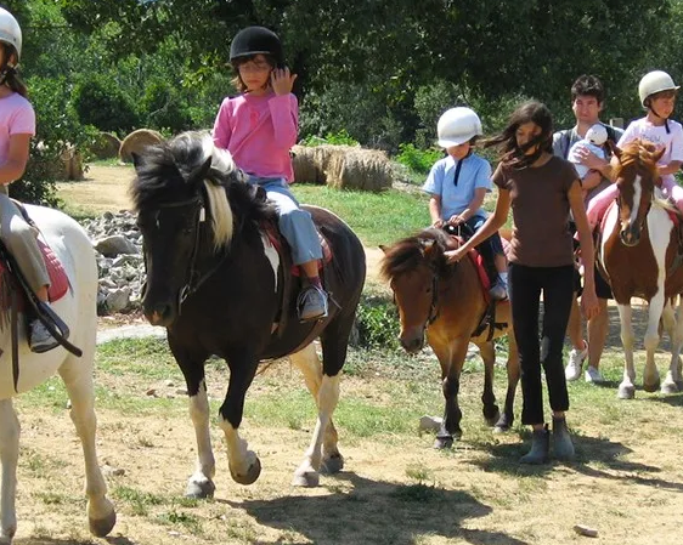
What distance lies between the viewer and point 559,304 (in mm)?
9825

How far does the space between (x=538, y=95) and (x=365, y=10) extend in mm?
3146

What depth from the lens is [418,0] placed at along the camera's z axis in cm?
1742

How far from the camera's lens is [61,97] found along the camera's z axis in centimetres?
2933

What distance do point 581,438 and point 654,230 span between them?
2.95m

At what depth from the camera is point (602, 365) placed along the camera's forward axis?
14717 millimetres

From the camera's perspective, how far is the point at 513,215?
979cm

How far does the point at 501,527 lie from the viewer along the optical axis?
8031mm

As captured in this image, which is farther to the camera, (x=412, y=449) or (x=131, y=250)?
(x=131, y=250)

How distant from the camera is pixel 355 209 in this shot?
103 feet

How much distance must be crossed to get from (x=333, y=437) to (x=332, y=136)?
40.2 m

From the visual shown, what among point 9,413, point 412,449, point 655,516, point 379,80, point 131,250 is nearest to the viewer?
point 9,413

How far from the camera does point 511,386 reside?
11.0 metres

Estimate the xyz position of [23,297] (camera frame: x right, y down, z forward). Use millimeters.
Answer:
(-1529, 123, 6703)

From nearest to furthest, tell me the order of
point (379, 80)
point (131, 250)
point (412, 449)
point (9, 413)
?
point (9, 413), point (412, 449), point (131, 250), point (379, 80)

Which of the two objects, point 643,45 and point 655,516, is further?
point 643,45

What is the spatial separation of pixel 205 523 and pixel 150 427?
2.56 metres

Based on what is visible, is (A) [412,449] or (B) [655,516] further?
(A) [412,449]

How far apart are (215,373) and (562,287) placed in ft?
12.7

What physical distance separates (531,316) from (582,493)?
152 cm

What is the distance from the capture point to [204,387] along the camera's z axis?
28.0 ft

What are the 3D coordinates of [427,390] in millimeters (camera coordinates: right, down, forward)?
(768, 1058, 12601)

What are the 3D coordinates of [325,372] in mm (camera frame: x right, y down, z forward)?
(-111, 671, 9428)
